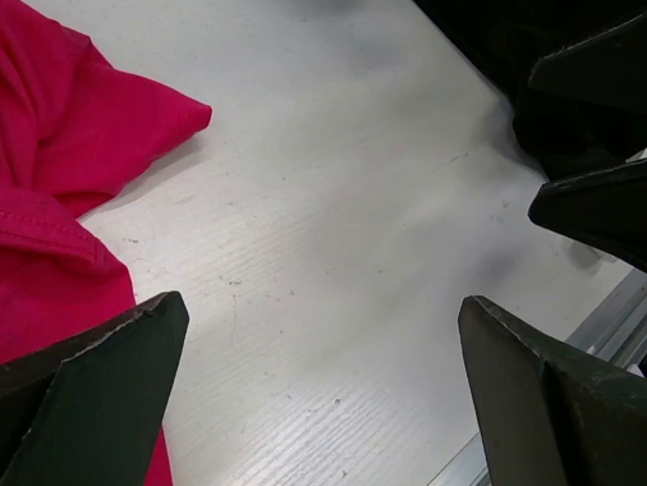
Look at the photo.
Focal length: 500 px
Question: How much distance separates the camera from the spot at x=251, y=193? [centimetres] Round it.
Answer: 30 centimetres.

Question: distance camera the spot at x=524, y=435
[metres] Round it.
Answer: 0.10 metres.

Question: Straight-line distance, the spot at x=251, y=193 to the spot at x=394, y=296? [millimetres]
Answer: 110 millimetres.

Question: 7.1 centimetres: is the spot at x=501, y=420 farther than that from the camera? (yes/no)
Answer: Yes.

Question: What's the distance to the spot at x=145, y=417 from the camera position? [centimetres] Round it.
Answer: 12 centimetres.

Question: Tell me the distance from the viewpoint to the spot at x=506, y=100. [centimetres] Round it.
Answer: 43 centimetres.

